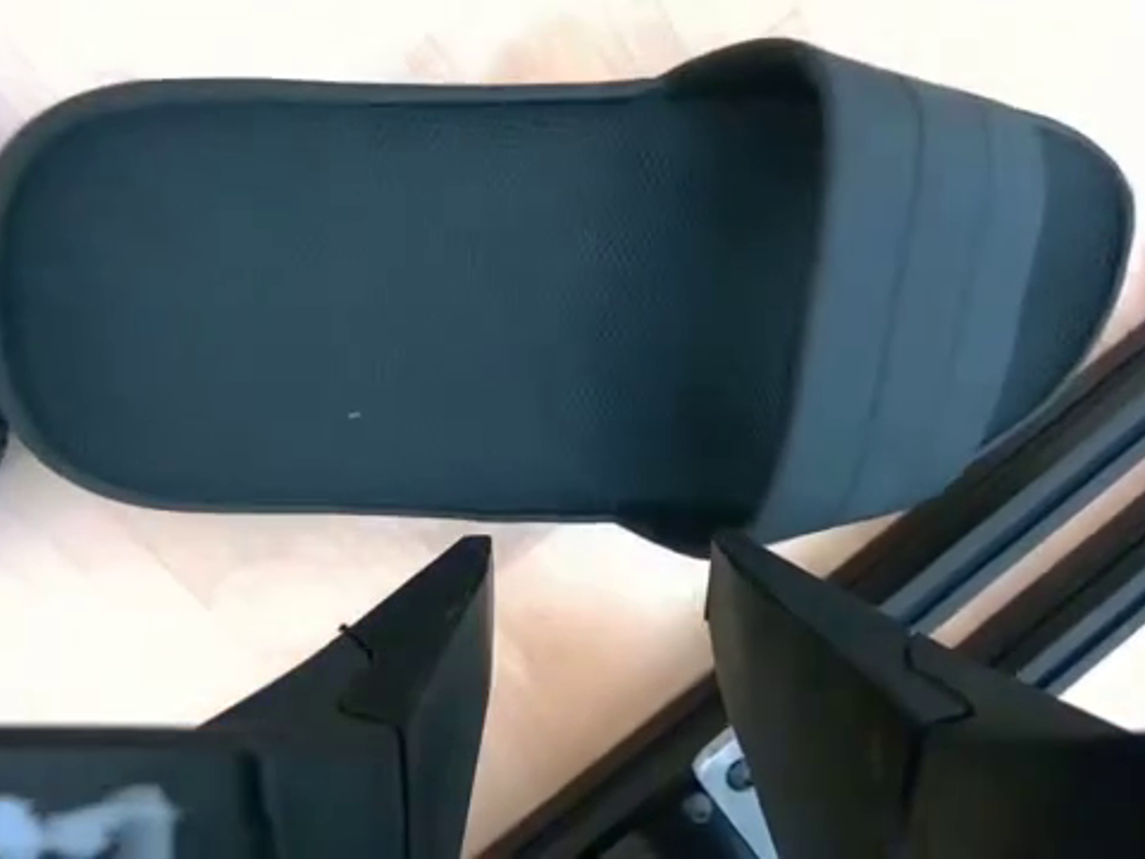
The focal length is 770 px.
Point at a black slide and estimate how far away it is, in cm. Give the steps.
Position in the image: (676, 306)
Endpoints: (541, 87), (570, 518)
Apparent span = √((570 - 541)² + (518 - 87)²) = 432 px
Physical span ≈ 9.9 cm
Distance = focal length × physical span / apparent span = 770 × 9.9 / 432 = 17.6 cm
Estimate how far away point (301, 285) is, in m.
0.166
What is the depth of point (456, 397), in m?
0.178
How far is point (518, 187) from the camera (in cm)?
16.9
